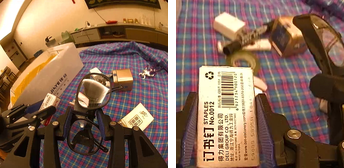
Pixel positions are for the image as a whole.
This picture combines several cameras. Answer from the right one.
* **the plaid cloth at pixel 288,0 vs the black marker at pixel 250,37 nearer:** black marker
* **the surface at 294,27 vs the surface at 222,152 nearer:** surface at 222,152
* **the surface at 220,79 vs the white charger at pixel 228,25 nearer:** surface at 220,79
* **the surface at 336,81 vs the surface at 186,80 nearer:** surface at 336,81
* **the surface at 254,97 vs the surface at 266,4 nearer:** surface at 254,97
